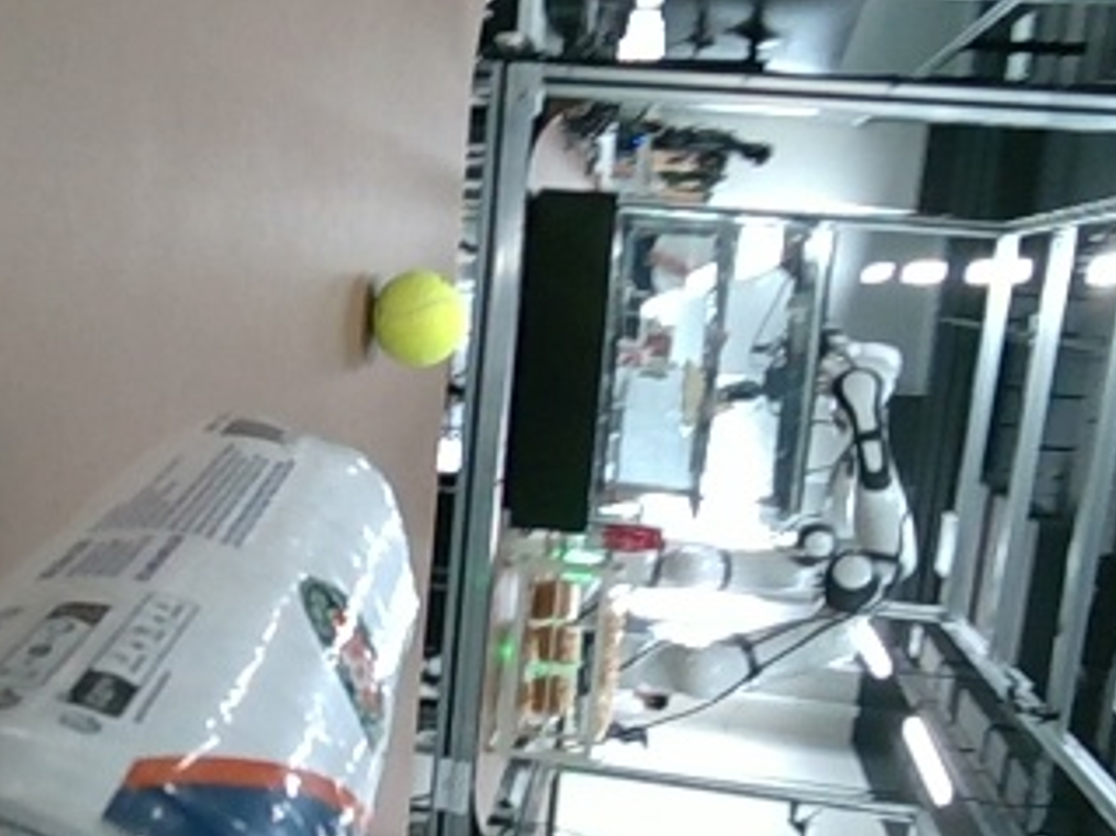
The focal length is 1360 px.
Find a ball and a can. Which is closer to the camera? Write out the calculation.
Ball: at (418, 309), depth ≈ 95.2 cm
Can: at (82, 827), depth ≈ 13.8 cm
Depths: 13.8 < 95.2
Answer: can
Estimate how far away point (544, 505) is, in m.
1.959
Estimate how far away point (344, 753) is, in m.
0.188
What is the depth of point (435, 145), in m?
1.147
